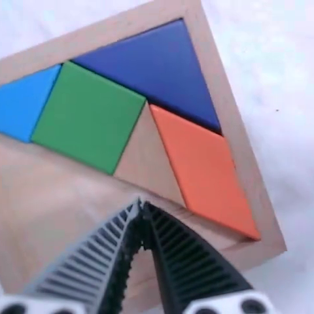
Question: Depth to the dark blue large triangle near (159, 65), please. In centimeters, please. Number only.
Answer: 12

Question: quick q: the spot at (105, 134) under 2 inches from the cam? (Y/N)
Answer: N

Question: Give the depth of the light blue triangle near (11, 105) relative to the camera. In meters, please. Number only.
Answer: 0.12

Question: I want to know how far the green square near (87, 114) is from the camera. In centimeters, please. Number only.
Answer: 12

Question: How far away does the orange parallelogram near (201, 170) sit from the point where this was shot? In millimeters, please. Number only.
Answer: 127

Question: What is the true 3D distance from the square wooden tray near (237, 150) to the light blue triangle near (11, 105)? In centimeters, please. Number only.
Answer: 10

